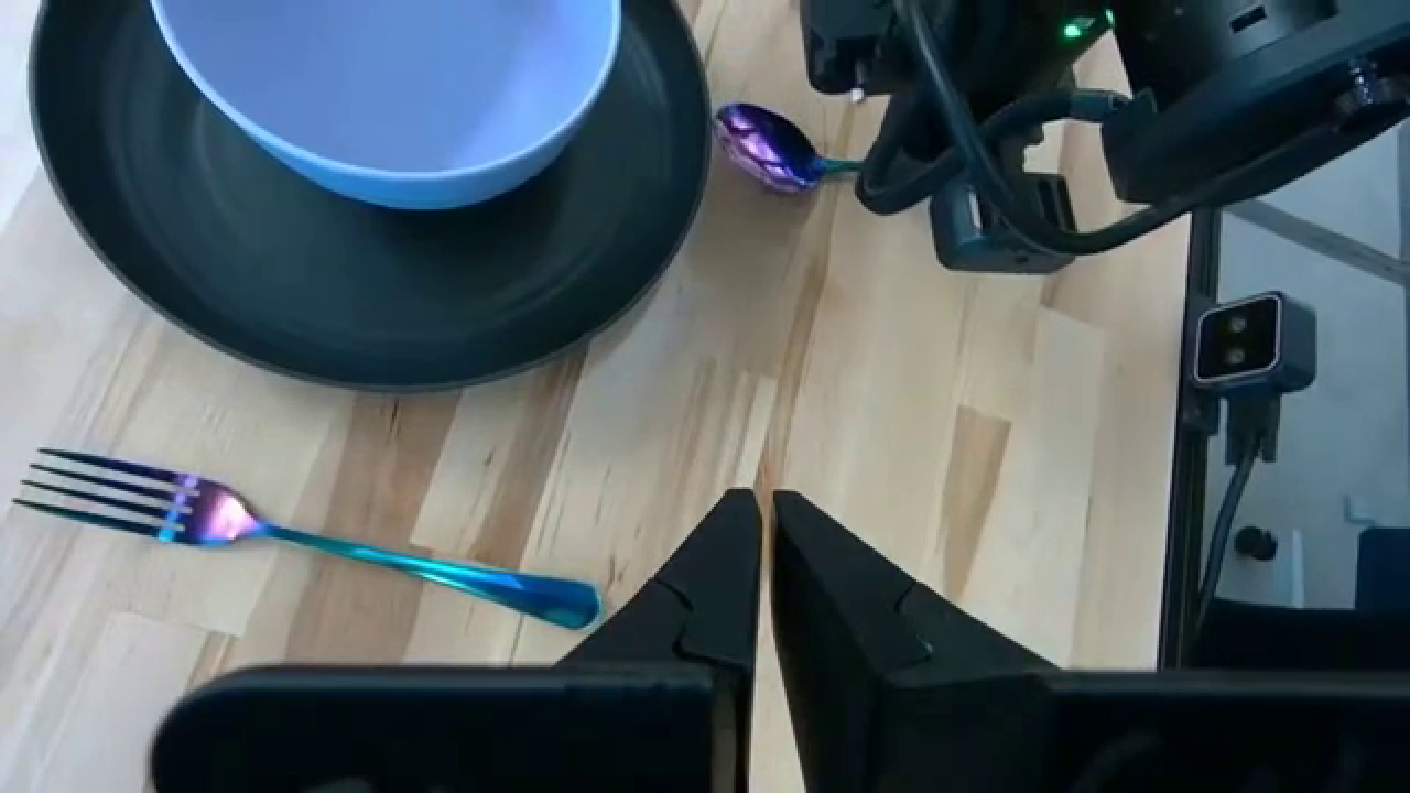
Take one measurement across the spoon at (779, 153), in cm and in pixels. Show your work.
Real span ≈ 6.0 cm
Edge pixels: (717, 117), (823, 180)
Apparent span = √((823 - 717)² + (180 - 117)²) = 123 px
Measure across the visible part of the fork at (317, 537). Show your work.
Real span ≈ 17.9 cm
Edge pixels: (121, 496), (597, 597)
Apparent span = √((597 - 121)² + (597 - 496)²) = 487 px
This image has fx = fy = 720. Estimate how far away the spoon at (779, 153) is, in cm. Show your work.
Distance from the camera = focal length × real span / apparent span = 720 × 6.0 / 123 = 35.1 cm
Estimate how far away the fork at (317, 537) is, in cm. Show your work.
Distance from the camera = focal length × real span / apparent span = 720 × 17.9 / 487 = 26.5 cm
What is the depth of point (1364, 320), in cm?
172.9
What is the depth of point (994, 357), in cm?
37.2
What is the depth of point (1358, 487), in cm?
160.5
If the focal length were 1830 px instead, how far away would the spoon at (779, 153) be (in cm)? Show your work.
Distance from the camera = focal length × real span / apparent span = 1830 × 6.0 / 123 = 89.3 cm
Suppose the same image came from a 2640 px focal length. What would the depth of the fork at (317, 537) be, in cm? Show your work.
Distance from the camera = focal length × real span / apparent span = 2640 × 17.9 / 487 = 97.0 cm
